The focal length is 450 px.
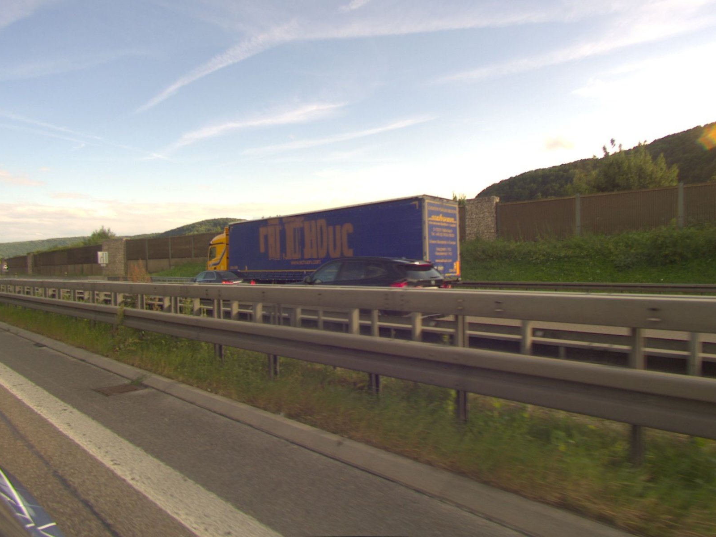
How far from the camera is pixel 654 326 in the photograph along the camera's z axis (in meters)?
2.68

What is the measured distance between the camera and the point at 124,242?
63.9 meters

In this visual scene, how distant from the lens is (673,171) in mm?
24468

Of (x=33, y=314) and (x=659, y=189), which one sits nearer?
(x=33, y=314)

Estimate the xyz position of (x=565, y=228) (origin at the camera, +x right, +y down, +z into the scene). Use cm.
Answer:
(1259, -237, 2684)

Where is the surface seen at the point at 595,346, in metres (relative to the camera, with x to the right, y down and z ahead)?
(2.17, 0.69, 4.06)

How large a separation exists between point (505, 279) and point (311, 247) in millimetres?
14685

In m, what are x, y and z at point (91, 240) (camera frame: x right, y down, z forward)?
(-45.76, -4.79, 77.43)

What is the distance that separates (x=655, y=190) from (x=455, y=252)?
1732cm

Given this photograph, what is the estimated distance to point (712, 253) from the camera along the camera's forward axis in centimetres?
1993

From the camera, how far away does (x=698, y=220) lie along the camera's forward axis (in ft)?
72.7

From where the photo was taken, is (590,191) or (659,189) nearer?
(659,189)

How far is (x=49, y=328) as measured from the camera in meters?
10.3

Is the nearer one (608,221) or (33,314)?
(33,314)

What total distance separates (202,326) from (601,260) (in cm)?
2005

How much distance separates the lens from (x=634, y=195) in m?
24.4

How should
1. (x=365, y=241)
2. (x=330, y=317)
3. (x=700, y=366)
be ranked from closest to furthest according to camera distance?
(x=700, y=366) < (x=330, y=317) < (x=365, y=241)

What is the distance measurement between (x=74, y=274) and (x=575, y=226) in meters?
79.5

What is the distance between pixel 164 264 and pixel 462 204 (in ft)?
172

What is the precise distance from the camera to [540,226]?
27782 mm

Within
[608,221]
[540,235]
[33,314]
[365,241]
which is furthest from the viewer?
[540,235]

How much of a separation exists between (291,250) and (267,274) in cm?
231

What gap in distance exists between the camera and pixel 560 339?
460 centimetres
